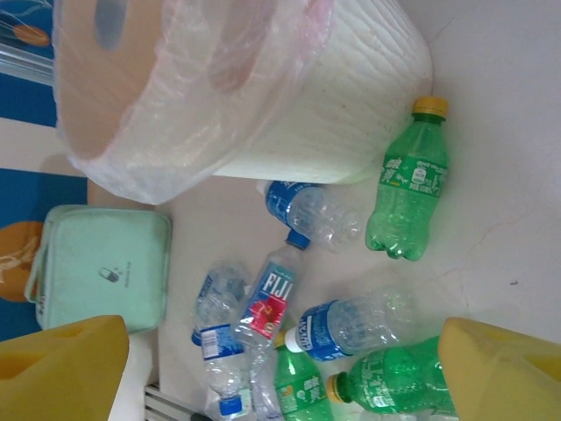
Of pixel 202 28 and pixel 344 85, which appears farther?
pixel 344 85

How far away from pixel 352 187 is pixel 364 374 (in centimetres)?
21.1

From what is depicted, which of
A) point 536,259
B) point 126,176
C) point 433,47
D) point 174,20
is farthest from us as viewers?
point 433,47

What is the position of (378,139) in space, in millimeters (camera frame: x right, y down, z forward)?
(97, -70, 335)

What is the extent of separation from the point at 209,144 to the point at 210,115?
0.067 feet

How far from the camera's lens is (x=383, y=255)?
396mm

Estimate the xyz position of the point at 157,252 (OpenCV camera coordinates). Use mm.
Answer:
(-257, 88, 726)

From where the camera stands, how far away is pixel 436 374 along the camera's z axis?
30.0 centimetres

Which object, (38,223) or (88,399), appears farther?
(38,223)

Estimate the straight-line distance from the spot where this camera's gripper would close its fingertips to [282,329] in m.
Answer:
0.429

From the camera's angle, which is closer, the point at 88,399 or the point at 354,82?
the point at 88,399

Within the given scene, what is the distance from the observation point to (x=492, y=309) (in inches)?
12.45

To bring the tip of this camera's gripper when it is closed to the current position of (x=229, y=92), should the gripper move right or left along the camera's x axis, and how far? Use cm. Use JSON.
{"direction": "left", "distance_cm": 2.9}

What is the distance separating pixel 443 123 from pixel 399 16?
117 millimetres

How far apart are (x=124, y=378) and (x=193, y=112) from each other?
78.9 cm

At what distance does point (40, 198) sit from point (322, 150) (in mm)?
687

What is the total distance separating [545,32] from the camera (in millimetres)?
301

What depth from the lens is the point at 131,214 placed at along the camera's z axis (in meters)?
0.681

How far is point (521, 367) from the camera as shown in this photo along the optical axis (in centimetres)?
6.5

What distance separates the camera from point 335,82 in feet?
0.818

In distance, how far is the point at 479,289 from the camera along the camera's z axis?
32.4cm

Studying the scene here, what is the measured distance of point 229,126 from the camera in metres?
0.206

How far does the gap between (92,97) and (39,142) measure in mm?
528

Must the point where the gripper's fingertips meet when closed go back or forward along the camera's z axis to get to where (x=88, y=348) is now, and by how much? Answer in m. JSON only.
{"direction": "back", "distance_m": 0.017}

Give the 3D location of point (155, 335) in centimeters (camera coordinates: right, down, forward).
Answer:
(-30.1, 30.5, 83.7)

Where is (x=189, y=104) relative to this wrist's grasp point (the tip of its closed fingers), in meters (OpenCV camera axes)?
(-0.049, -0.091, 0.091)

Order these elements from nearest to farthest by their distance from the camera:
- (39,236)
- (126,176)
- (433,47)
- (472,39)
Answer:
(126,176)
(472,39)
(433,47)
(39,236)
